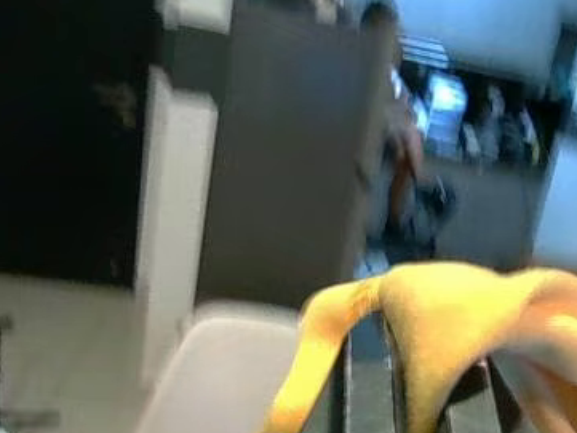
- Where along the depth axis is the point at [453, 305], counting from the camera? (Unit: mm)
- 91mm
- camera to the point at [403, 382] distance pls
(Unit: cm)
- 8cm
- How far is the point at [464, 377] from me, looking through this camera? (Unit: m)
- 0.08m
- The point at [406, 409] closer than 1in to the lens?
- no
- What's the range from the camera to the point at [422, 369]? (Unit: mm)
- 81mm
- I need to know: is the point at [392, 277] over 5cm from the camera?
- yes
